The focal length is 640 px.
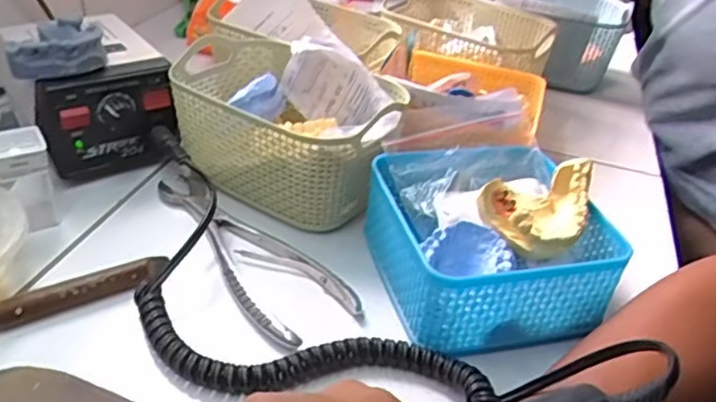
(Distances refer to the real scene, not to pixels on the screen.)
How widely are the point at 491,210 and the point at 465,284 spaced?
0.248 ft

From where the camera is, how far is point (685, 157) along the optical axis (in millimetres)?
608

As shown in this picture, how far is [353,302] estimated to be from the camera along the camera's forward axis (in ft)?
1.294

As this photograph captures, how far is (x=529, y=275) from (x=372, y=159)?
0.135 meters

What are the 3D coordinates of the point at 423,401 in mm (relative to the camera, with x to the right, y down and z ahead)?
(36, 111, 353)

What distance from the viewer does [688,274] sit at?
1.180 feet

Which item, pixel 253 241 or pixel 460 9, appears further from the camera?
pixel 460 9

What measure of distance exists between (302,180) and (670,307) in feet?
0.764

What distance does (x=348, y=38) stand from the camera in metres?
0.642

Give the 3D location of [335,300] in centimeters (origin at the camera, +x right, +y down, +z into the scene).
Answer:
(-1.4, 6.3, 40.4)

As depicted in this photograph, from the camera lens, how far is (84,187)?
1.571 ft

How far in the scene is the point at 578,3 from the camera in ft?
2.590

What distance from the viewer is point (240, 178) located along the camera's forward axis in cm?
46.0

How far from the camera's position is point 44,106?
0.437 meters

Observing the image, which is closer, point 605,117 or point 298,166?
point 298,166

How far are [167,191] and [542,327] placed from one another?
0.925 ft

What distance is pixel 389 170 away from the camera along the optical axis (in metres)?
0.432

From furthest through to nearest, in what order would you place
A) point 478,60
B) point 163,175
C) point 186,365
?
point 478,60, point 163,175, point 186,365

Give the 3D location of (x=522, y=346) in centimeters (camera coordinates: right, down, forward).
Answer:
(10.0, 8.9, 38.8)

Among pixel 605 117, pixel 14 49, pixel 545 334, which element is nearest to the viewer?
pixel 545 334

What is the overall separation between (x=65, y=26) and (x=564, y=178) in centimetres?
36.9

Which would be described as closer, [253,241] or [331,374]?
[331,374]

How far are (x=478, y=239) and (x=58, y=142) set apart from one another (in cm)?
30.2
